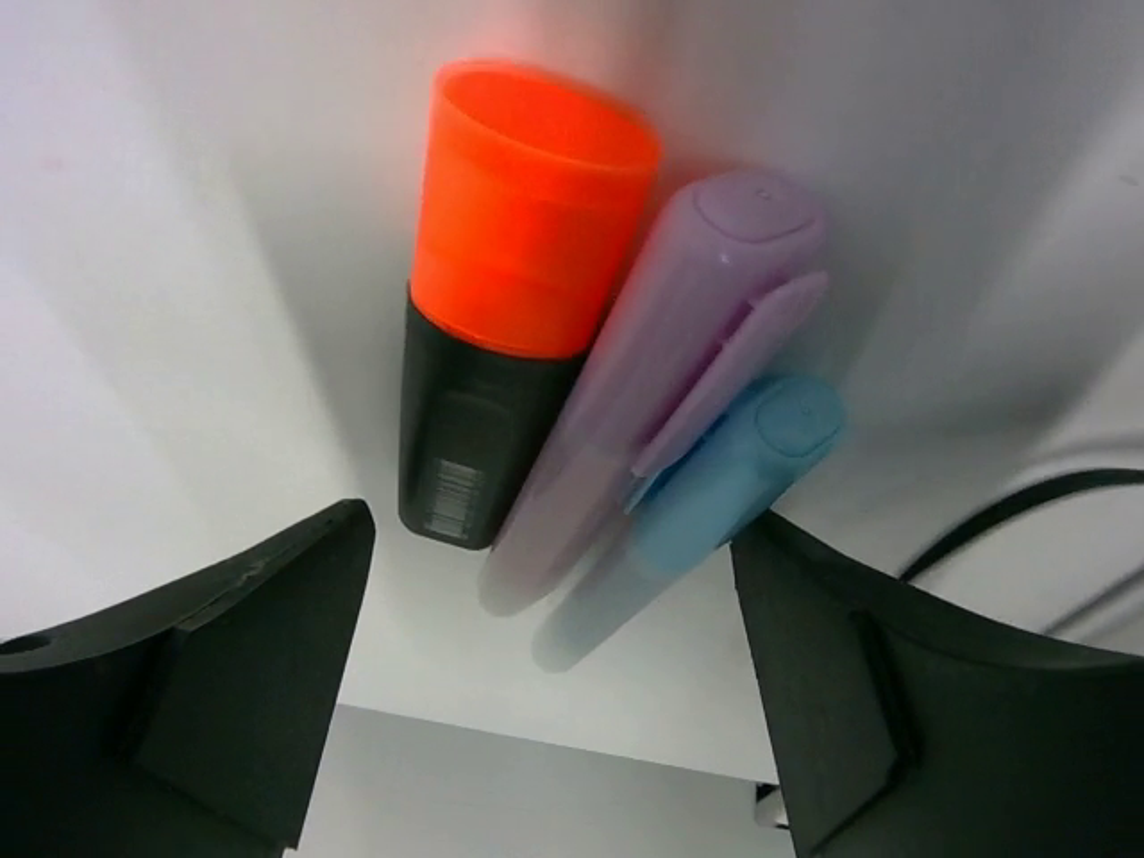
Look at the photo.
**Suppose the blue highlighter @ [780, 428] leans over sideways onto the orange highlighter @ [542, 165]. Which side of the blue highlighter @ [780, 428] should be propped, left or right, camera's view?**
left

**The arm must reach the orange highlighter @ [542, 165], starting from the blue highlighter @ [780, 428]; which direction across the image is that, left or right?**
left

